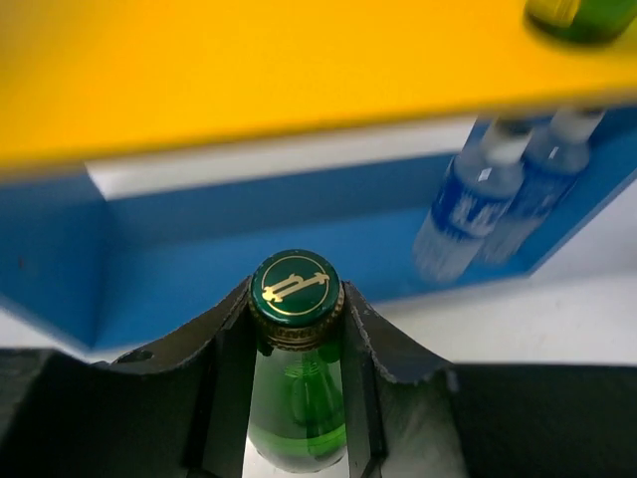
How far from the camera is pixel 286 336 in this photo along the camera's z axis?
12.0 centimetres

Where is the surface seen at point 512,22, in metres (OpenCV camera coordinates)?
(0.126, -0.142, 0.249)

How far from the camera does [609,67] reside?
22.9 centimetres

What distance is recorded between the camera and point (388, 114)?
0.672 feet

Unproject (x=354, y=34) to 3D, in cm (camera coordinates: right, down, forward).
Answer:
(2.3, -12.7, 23.8)

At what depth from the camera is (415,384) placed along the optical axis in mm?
43

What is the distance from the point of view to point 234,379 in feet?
0.324

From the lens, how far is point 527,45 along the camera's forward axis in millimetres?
237

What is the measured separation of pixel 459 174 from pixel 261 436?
0.246 metres

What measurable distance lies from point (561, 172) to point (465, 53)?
15.4cm

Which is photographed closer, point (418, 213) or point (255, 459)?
point (255, 459)

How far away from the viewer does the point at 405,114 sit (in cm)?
20.6

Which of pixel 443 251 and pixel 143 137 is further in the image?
pixel 443 251

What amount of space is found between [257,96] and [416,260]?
28.6 centimetres

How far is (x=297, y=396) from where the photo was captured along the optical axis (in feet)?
0.470

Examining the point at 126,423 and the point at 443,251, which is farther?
the point at 443,251

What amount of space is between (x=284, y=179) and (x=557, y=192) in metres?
0.313

